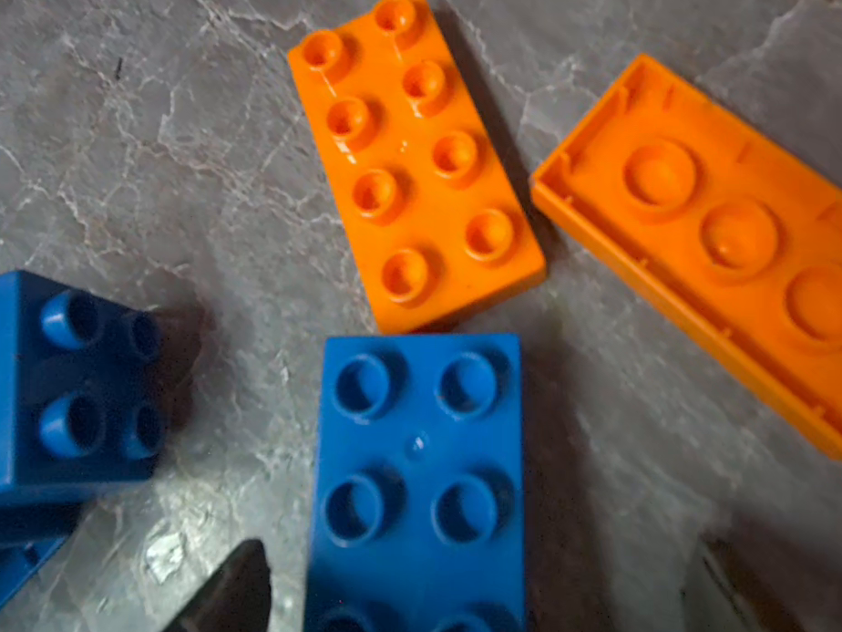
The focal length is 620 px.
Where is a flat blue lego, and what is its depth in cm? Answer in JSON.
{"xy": [422, 519], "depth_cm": 8.9}
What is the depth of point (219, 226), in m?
0.131
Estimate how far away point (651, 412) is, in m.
0.107
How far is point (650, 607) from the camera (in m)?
0.098
